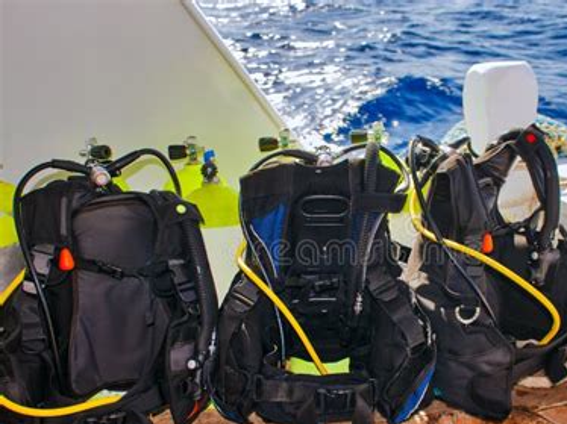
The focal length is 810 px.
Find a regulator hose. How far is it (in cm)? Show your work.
Position in the image: (438, 233)
Opposite edges: (410, 144), (494, 324)
Apparent size = √((494 − 410)² + (324 − 144)²) = 199 px
Real size ≈ 44.1 cm
Distance = focal length × real size / apparent size = 810 × 44.1 / 199 = 179.5 cm
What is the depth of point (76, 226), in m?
1.61
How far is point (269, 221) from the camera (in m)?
1.71
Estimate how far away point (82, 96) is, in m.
2.46
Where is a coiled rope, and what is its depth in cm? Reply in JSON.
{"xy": [564, 138], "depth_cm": 259.3}
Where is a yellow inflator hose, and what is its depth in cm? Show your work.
Position in the image: (491, 265)
Opposite edges: (410, 206), (560, 321)
Apparent size = √((560 − 410)² + (321 − 206)²) = 189 px
Real size ≈ 41.1 cm
Distance = focal length × real size / apparent size = 810 × 41.1 / 189 = 176.1 cm
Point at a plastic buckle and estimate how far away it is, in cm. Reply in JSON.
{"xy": [105, 423], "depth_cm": 163.2}
